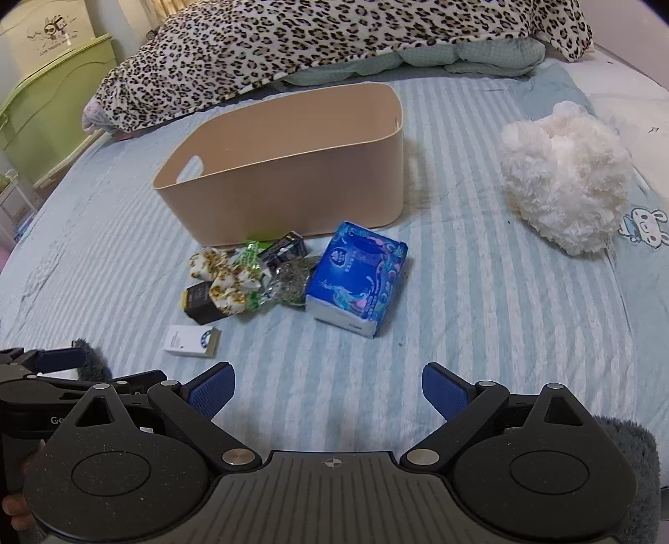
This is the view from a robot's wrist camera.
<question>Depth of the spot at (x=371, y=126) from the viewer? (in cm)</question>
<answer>40.8 cm.</answer>
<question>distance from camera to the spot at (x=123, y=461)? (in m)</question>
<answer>0.047 m.</answer>
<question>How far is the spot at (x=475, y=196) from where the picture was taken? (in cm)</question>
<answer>34.1 cm.</answer>
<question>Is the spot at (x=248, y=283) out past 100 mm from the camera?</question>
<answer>Yes.</answer>
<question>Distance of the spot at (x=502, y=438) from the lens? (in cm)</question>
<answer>5.8 cm.</answer>
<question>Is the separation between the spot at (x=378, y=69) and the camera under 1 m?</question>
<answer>Yes.</answer>
